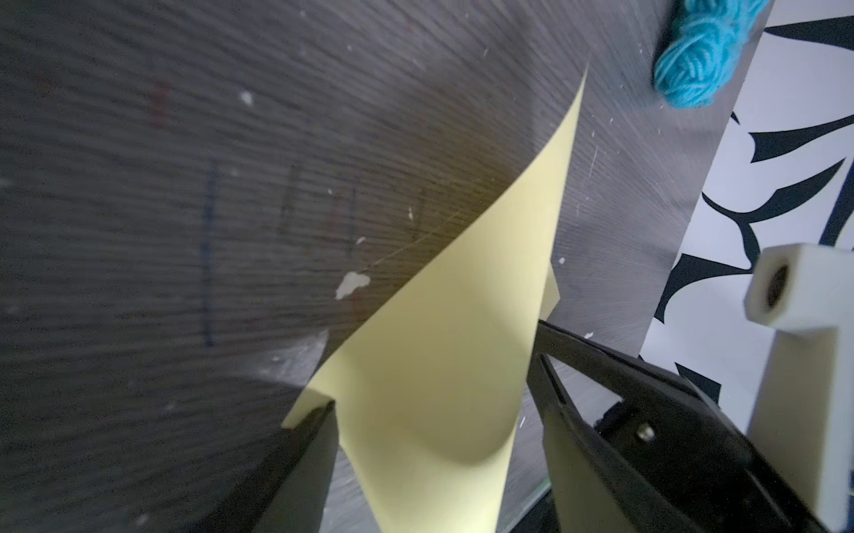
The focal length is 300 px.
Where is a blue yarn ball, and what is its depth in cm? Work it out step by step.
Pixel: (695, 67)
Opposite edges: (674, 31), (738, 61)
Size in the image = √((738 - 674)² + (61 - 31)²) = 71 px
Physical size ≈ 4.4 cm
Depth = focal length × physical size / size in the image = 300 × 4.4 / 71 = 18.6 cm
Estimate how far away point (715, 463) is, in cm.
10.0
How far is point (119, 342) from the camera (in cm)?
5.9
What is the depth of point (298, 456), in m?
0.08
